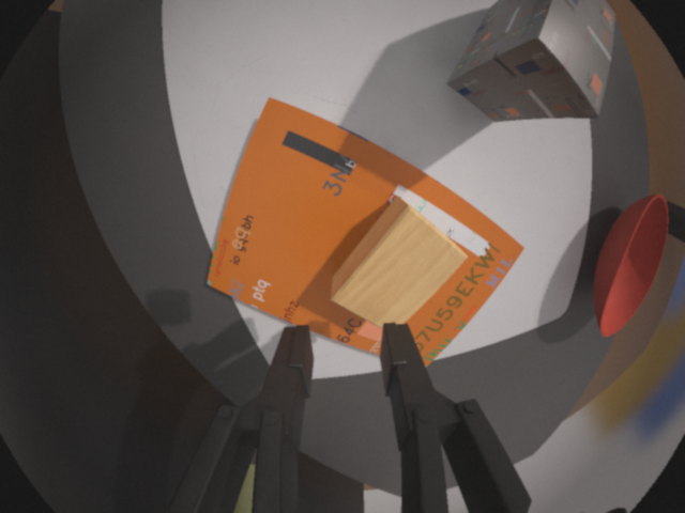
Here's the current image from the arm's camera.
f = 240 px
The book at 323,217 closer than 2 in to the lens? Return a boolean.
false
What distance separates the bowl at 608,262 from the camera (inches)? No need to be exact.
4 in
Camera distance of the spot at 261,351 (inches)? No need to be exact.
7 in
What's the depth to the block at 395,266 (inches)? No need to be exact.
4 in
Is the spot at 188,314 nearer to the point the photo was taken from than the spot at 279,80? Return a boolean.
false
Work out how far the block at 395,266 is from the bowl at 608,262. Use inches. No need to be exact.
8 in
